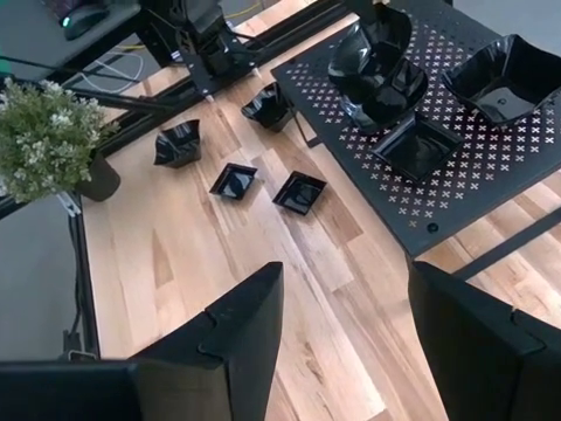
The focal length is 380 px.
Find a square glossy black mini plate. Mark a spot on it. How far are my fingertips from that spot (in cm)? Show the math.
Where the fingertips would meet: at (352, 275), depth ~ 10.9 cm
Square glossy black mini plate: at (302, 188), depth ~ 56.6 cm
Forward = object depth - fingertip depth = 56.6 - 10.9 = 45.7 cm
Right of the fingertips ~ -3.1 cm
Down from the fingertips ~ -5.1 cm
Distance = sqrt(forward**2 + right**2 + down**2) = sqrt(45.7**2 + (-3.1)**2 + (-5.1)**2) = 46.1 cm
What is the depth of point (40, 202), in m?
0.766
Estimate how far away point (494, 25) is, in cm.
186.3
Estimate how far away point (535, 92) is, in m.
0.354
